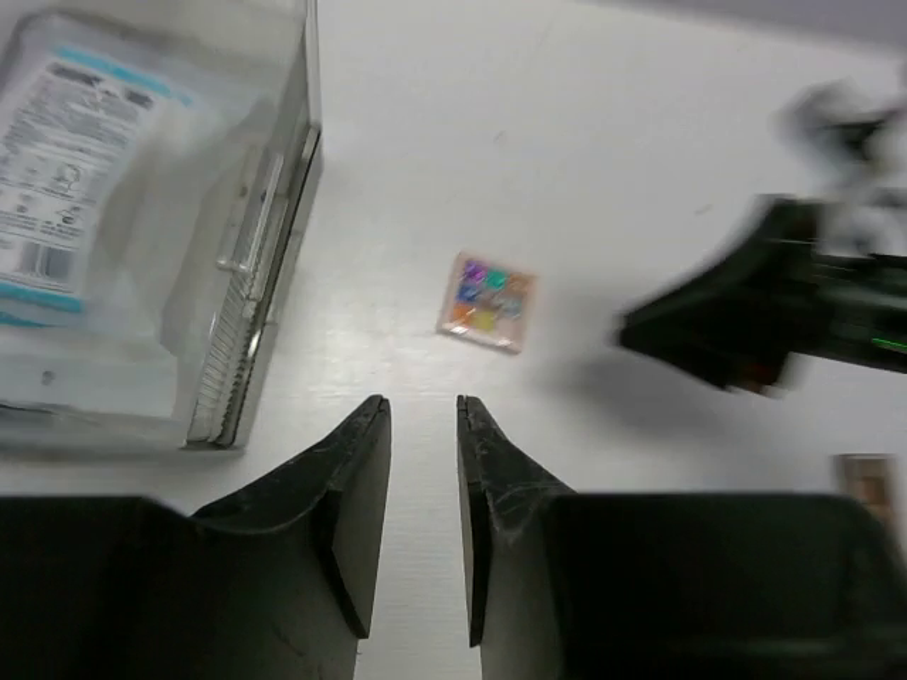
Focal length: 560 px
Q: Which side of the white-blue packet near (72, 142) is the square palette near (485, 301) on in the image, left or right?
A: right
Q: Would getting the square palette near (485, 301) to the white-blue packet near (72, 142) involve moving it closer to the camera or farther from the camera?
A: closer
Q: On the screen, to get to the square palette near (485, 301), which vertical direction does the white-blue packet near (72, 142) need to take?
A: down
